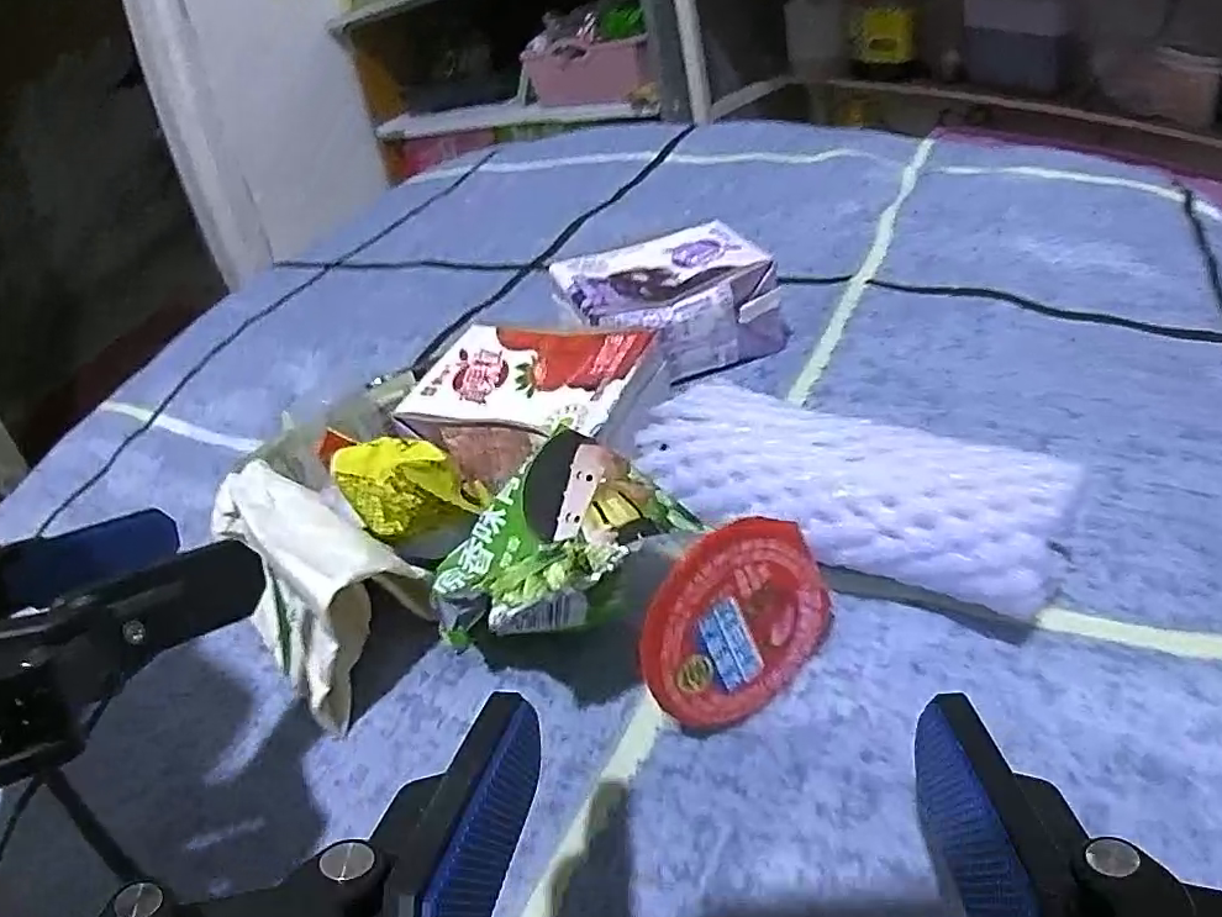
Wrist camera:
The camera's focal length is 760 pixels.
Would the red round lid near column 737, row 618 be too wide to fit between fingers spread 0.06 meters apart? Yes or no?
no
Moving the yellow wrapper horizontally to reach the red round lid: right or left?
right
